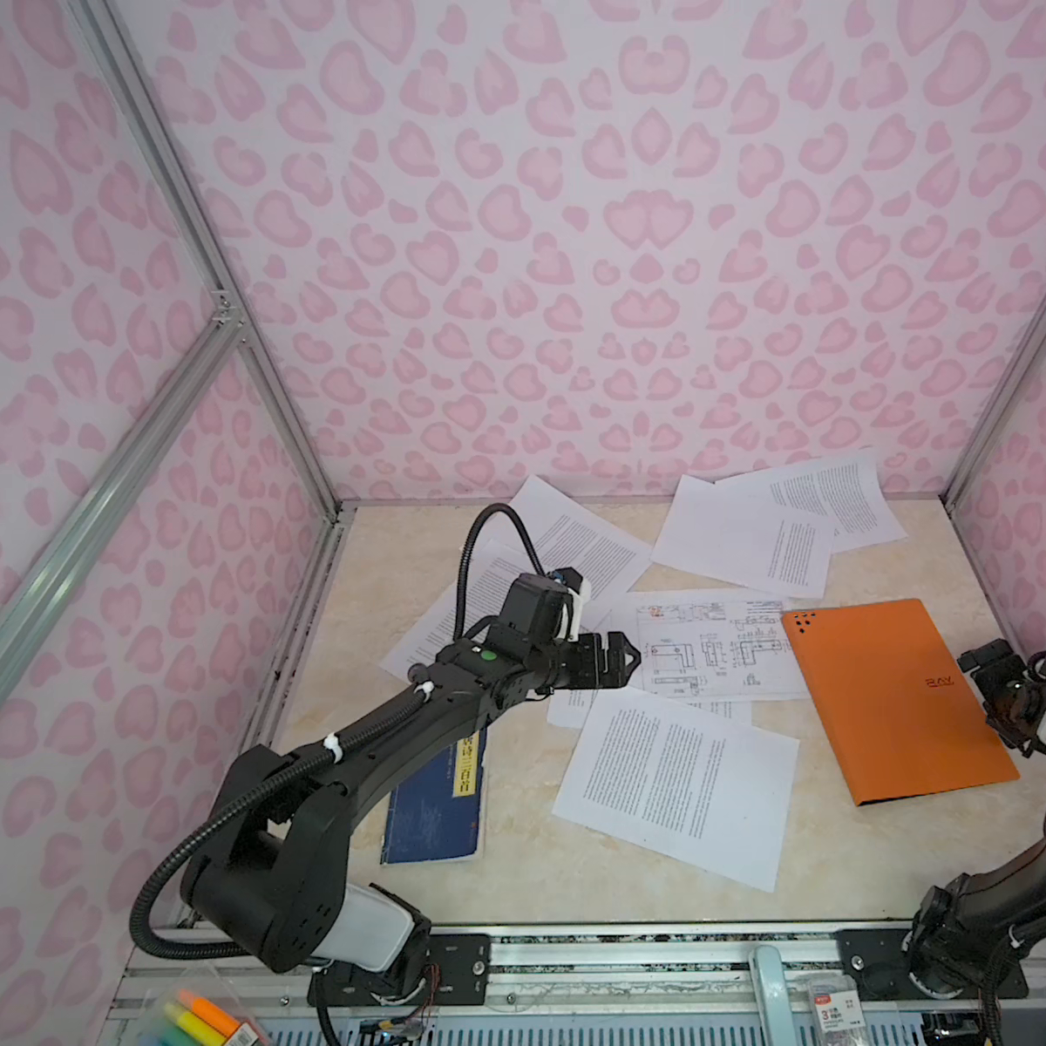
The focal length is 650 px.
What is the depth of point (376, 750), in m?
0.49
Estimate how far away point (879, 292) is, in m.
0.96
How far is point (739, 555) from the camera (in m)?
1.15
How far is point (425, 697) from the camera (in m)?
0.56
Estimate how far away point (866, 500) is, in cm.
122.6
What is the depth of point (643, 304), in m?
0.98
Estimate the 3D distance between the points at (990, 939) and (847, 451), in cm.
79.7
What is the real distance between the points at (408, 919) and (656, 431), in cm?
82.2
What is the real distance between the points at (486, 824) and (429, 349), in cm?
71.0
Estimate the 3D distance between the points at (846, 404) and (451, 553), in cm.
73.7
